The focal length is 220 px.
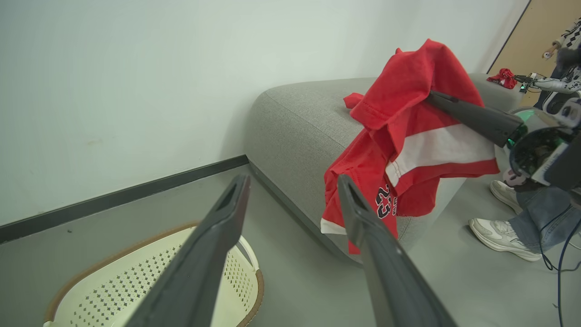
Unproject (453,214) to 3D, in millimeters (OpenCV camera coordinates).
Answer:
(674, 159, 911)

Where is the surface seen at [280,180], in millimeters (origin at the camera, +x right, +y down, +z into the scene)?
(-33, 13, 612)

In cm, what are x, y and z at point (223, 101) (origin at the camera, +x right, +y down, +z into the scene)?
(-20.7, -22.0, 64.9)

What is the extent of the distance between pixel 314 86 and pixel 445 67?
518mm

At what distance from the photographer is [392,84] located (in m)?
0.195

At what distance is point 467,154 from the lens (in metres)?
0.209

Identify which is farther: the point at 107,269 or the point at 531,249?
the point at 531,249

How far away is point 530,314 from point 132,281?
1070 millimetres

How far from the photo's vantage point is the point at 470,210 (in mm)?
958

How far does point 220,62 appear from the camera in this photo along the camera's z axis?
573mm

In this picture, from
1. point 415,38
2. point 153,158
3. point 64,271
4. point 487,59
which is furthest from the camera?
point 487,59

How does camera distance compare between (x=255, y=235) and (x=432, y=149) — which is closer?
(x=432, y=149)

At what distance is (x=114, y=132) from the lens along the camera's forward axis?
50.5 centimetres

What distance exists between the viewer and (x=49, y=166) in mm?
452

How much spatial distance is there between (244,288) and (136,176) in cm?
43.7

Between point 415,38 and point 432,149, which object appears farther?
point 415,38

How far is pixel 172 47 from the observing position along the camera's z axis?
482 mm

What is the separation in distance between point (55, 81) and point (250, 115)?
418 millimetres

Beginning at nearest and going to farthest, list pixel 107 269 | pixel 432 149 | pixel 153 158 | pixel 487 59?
pixel 432 149
pixel 107 269
pixel 153 158
pixel 487 59

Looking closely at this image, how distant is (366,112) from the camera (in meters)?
0.206

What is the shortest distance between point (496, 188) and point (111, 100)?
1583mm

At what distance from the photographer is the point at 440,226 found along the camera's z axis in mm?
832

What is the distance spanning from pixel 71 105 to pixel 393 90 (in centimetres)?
59.1
